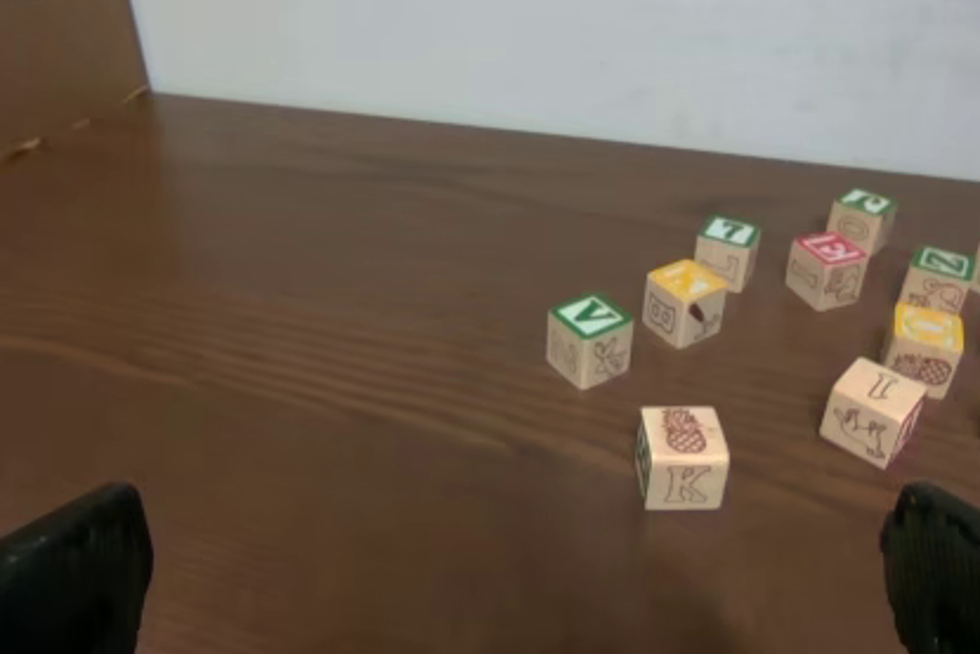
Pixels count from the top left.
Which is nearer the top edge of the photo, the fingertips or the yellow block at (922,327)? the yellow block at (922,327)
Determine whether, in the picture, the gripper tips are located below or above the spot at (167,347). below
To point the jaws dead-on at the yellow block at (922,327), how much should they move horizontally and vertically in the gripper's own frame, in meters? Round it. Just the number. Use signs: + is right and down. 0.19, 0.11
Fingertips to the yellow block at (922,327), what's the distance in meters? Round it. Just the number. 0.33
